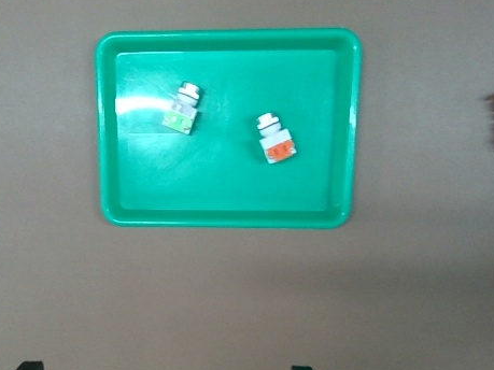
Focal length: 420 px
the green tray at <208, 176> breadth	33.5 cm
